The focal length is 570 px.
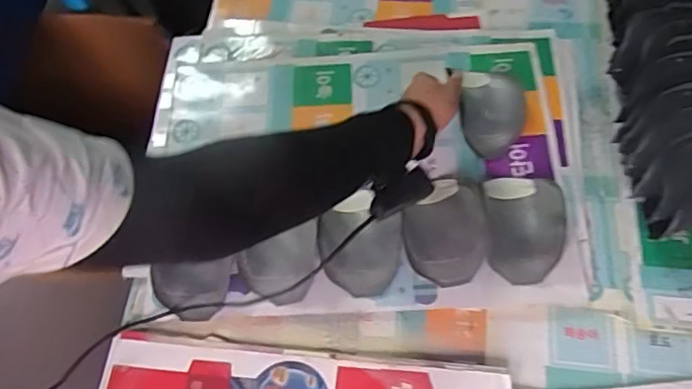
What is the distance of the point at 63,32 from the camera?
1.210m

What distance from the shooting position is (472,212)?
2.284 ft

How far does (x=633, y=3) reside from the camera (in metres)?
0.770

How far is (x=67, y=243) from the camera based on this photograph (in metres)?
0.346

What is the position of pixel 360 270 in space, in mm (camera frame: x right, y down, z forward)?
(18, 93, 700)

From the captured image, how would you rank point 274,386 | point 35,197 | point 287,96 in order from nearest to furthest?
point 35,197 < point 274,386 < point 287,96

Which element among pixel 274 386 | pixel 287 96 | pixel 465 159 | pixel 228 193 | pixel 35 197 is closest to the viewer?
pixel 35 197

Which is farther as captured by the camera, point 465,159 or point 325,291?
point 465,159

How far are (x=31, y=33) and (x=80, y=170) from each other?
1.054 meters

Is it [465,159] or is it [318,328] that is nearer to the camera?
[318,328]

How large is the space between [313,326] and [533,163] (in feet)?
1.169

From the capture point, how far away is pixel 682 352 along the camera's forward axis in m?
0.643

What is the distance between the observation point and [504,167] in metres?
0.752

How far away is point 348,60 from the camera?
2.813 ft

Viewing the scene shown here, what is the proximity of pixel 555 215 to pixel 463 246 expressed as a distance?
4.51 inches

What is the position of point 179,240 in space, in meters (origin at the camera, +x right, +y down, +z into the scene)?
(-0.135, 0.037, 0.463)

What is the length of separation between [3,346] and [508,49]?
1.262 metres

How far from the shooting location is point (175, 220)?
47.2 centimetres

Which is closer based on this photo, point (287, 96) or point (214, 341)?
point (214, 341)

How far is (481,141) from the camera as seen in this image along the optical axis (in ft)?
2.503

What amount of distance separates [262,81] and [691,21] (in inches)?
22.80

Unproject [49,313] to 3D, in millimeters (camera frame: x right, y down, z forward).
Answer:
(-714, 286, 1375)

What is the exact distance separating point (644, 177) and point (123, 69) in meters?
1.028
